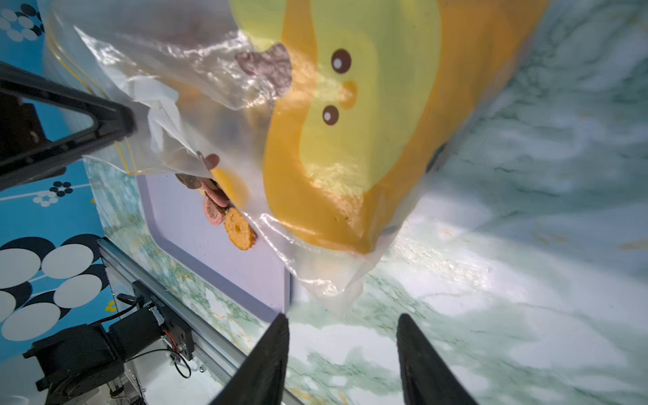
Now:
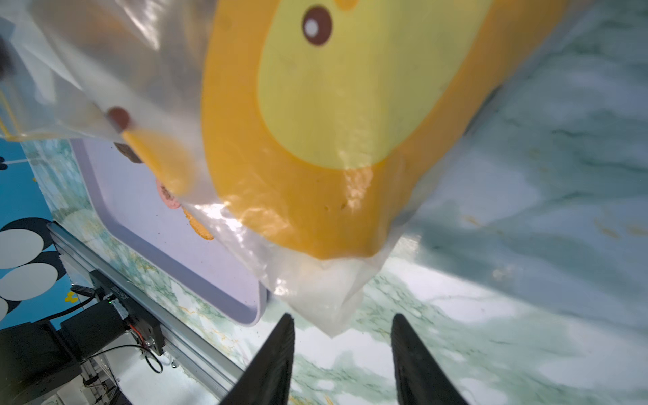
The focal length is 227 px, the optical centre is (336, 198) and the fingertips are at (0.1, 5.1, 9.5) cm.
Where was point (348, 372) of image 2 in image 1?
[358, 367]
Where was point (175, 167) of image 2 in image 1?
[239, 191]
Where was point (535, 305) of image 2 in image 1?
[500, 299]
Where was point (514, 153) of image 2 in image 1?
[471, 183]
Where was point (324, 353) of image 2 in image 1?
[337, 350]
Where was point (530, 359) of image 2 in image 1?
[501, 345]
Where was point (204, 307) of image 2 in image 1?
[233, 312]
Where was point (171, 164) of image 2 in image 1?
[237, 189]
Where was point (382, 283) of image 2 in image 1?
[383, 284]
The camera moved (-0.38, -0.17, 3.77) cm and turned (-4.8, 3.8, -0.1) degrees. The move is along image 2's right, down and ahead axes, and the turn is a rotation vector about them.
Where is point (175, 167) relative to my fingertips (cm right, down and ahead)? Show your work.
Same point in image 1: (239, 191)
Lens distortion: small
Without the rotation = (239, 191) rotated by (4.8, -3.8, 0.1) degrees = (220, 171)
Disparity in x = 220 - 175 = 45 px
Pixels from centre = 220 - 336 = -116 px
Depth = (focal length * move right - pixels from centre * move ahead) / disparity = (227 * (-0.38) - (-116) * 3.77) / 45 = (-86.26 - (-437.32)) / 45 = 351.06 / 45 = 7.8 cm
Right of the camera = (x - centre x) * depth / focal length = (175 - 336) * 7.8 / 227 = -5.5 cm
Down from the camera = (y - centre y) * depth / focal length = (167 - 198) * 7.8 / 227 = -1.1 cm
From the fingertips = (right, down, depth) - fingertips = (-5.5, -1.1, 7.8) - (0.1, 5.1, 9.5) = (-5.6, -6.2, -1.7) cm
Would the fingertips close on that exact spot? no
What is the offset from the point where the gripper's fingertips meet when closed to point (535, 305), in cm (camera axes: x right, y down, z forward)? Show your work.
Same point in image 1: (500, 299)
Lens distortion: small
Without the rotation = (500, 299) rotated by (4.8, -3.8, 0.1) degrees = (473, 273)
Disparity in x = 473 - 535 = -62 px
Pixels from centre = 473 - 336 = 137 px
Depth = (focal length * move right - pixels from centre * move ahead) / disparity = (227 * (-0.38) - 137 * 3.77) / (-62) = (-86.26 - 516.49) / (-62) = -602.75 / (-62) = 9.7 cm
Right of the camera: about 8.5 cm
Down from the camera: about 4.3 cm
From the fingertips = (right, down, depth) - fingertips = (8.5, 4.3, 9.7) - (0.1, 5.1, 9.5) = (8.4, -0.8, 0.2) cm
Would the fingertips close on that exact spot? no
